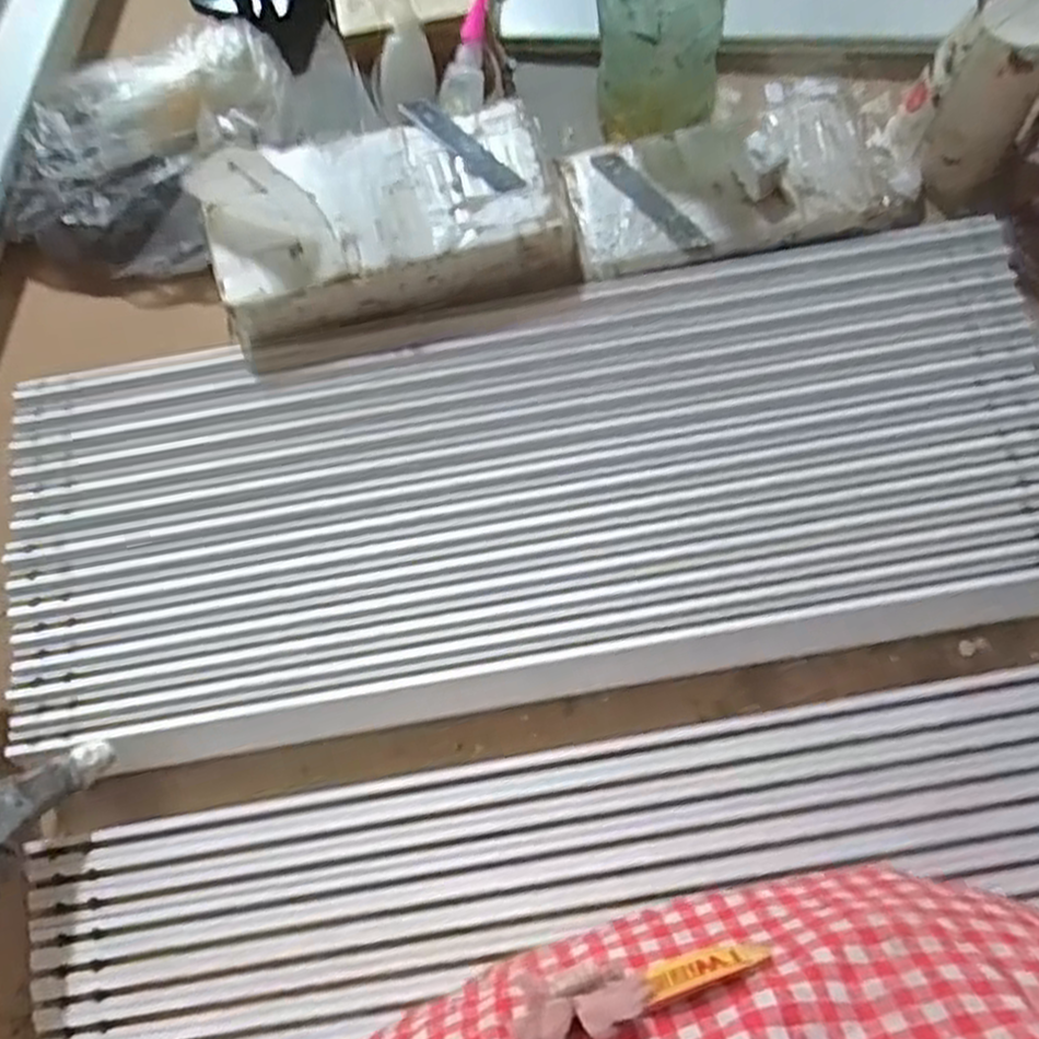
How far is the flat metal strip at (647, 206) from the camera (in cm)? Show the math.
Edges: (601, 154), (703, 251)
Actual size ~ 9.5 cm
Size in pixels = sqrt((703 - 601)**2 + (251 - 154)**2) = 141 px
Focal length ~ 850 px
Distance from the camera = focal length * actual size / size in pixels = 850 * 9.5 / 141 = 57.3 cm
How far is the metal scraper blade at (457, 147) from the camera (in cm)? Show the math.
Edges: (409, 102), (514, 191)
Actual size ~ 8.9 cm
Size in pixels = sqrt((514 - 409)**2 + (191 - 102)**2) = 138 px
Distance from the camera = focal length * actual size / size in pixels = 850 * 8.9 / 138 = 54.8 cm
